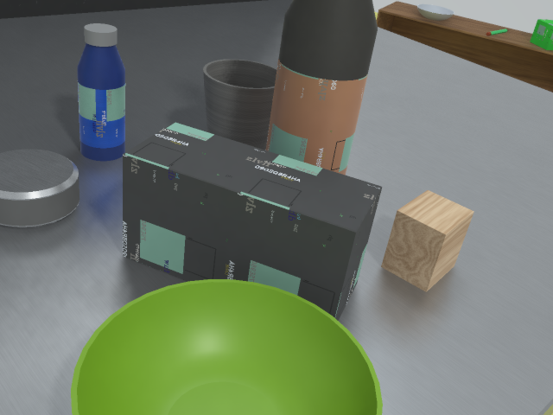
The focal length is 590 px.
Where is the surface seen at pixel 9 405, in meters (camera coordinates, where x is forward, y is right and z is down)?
(0.352, -0.158, 0.117)

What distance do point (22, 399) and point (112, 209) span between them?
216mm

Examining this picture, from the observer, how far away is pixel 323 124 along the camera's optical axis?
0.487 metres

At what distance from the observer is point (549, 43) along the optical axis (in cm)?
165.8

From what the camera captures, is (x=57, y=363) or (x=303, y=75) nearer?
(x=57, y=363)

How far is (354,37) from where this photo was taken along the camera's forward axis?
45.3 centimetres

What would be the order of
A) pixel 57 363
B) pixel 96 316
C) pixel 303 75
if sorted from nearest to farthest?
pixel 57 363, pixel 96 316, pixel 303 75

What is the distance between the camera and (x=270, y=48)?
102.3cm

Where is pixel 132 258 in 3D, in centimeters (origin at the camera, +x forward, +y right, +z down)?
(48.1, -11.6, 4.1)

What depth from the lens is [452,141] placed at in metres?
0.784

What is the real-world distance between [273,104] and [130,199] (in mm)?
148

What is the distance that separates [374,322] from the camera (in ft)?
1.502

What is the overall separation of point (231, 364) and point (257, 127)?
280 mm

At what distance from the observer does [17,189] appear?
48.4 cm

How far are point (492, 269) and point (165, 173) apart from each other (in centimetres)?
31.0

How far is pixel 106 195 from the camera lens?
0.559 meters

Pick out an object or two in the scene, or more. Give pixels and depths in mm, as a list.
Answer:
- can (26, 188): 488 mm
- block (426, 239): 482 mm
- box (244, 216): 418 mm
- cup (239, 103): 581 mm
